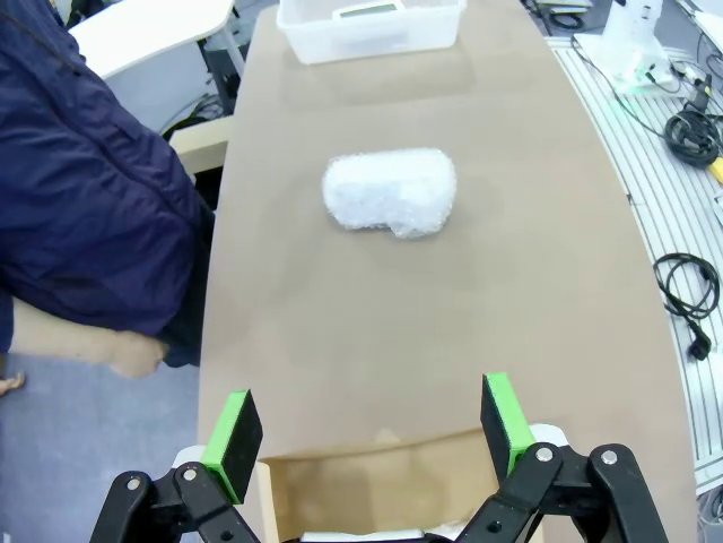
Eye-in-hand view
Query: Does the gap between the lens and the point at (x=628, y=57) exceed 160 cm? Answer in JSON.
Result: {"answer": false}
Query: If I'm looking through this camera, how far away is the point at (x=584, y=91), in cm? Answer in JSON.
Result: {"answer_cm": 76.9}
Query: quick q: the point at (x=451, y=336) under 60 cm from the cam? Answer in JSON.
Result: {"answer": true}
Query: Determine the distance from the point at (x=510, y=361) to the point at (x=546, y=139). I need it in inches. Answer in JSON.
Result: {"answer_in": 13.5}
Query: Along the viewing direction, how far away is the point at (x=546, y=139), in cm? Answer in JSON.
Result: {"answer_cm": 55.6}
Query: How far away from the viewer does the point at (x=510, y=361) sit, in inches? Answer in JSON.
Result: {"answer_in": 17.2}
